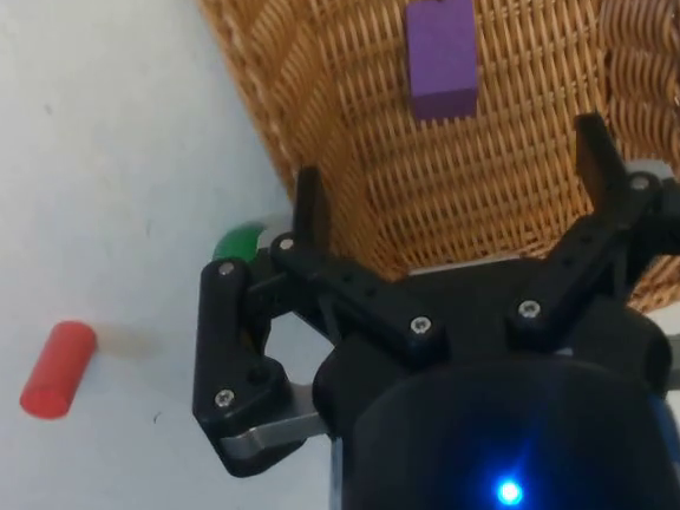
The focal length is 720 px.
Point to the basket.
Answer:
[318, 97]

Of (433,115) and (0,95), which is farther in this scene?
(0,95)

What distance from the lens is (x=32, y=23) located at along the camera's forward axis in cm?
35.1

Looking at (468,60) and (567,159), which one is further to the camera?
(567,159)

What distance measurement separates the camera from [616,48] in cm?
33.8

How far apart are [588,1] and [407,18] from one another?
85mm

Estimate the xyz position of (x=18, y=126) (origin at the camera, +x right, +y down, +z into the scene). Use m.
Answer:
(-0.171, -0.068, 0.386)

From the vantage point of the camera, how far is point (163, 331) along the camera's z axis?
478mm

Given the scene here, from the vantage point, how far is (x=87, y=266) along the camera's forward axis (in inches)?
17.50

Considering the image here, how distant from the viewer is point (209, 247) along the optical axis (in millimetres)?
434

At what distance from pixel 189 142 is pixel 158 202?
4.5 centimetres

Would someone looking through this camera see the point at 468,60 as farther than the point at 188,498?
No

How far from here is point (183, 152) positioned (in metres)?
0.394

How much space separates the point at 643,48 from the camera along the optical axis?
0.325 metres

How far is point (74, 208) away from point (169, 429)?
201 mm

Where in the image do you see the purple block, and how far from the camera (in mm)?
(443, 59), 321 mm

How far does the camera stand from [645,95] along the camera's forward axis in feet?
1.102

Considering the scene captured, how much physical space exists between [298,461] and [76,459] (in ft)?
0.570

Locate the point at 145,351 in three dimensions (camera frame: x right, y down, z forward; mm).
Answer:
(-132, 65, 489)
